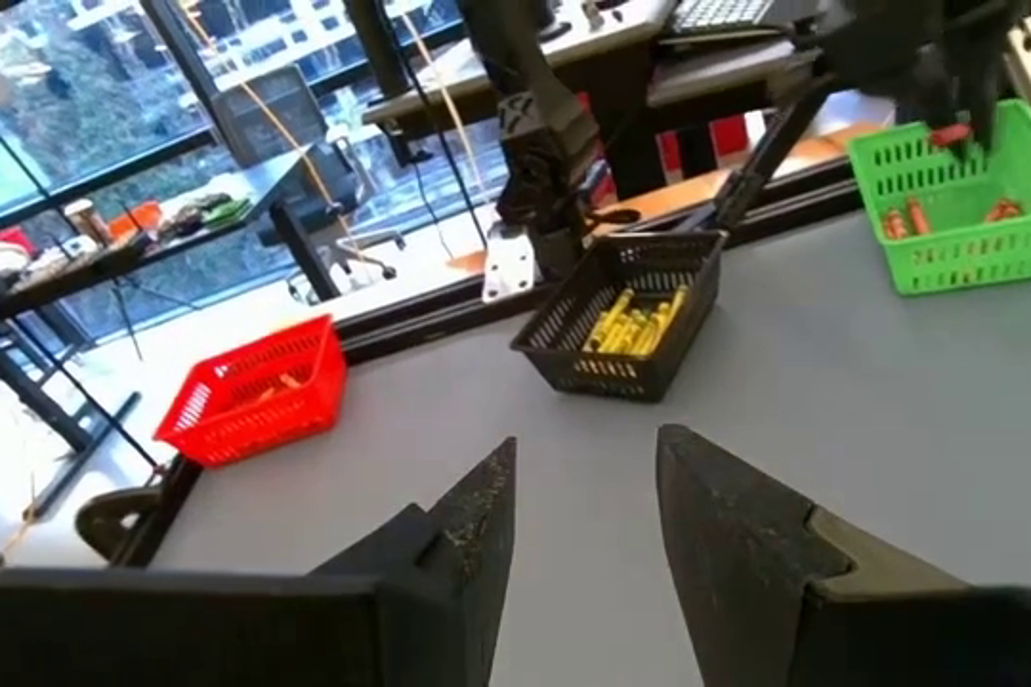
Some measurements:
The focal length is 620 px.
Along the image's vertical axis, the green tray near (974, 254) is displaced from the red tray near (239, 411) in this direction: up.
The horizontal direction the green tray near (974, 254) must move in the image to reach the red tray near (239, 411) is left.
